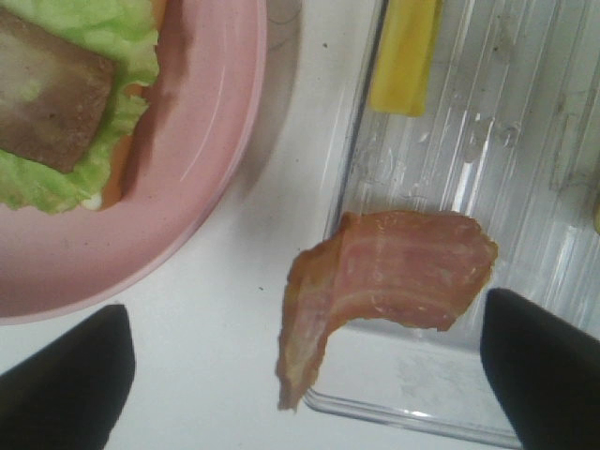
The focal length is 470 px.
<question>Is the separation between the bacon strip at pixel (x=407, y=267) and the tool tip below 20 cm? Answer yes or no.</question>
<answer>Yes</answer>
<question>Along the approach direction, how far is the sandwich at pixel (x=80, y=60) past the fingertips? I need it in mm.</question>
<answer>63 mm</answer>
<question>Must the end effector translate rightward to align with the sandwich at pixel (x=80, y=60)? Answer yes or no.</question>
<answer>No</answer>
